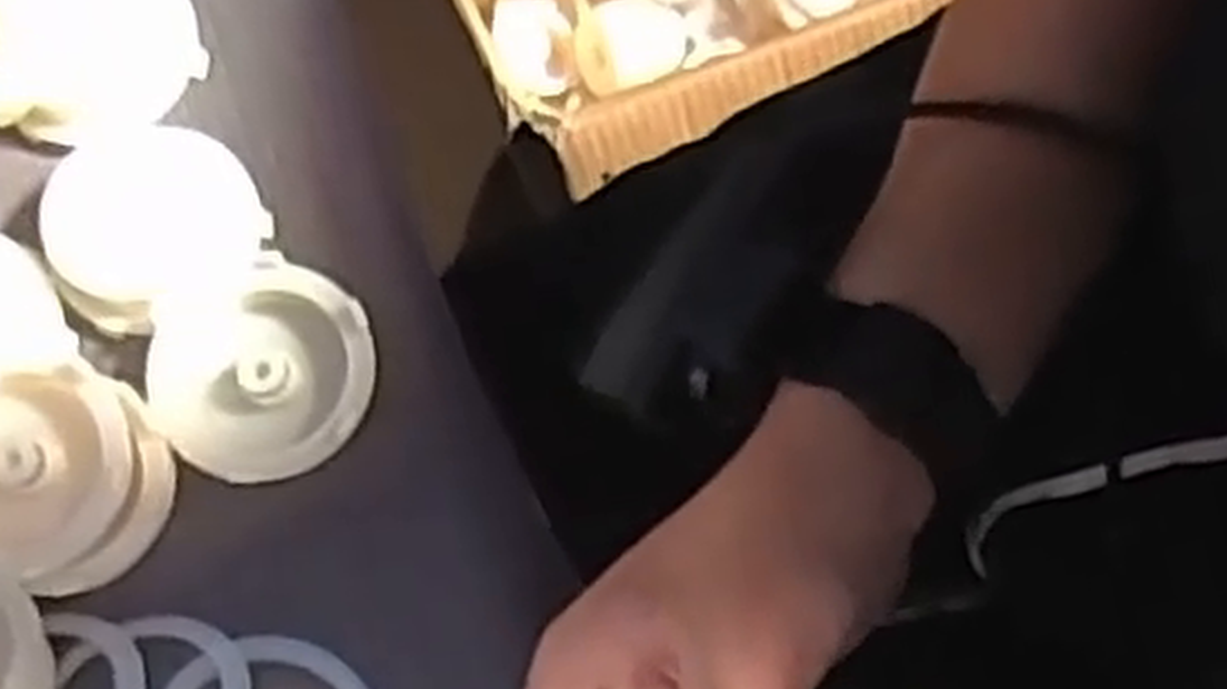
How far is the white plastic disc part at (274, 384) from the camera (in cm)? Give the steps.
Opposite edges: (144, 369), (378, 369)
Physical size ≈ 5.8 cm
Size in the image = 378 − 144 = 234 px
Focal length ≈ 1500 px
Distance from the camera = focal length × physical size / size in the image = 1500 × 5.8 / 234 = 37.2 cm
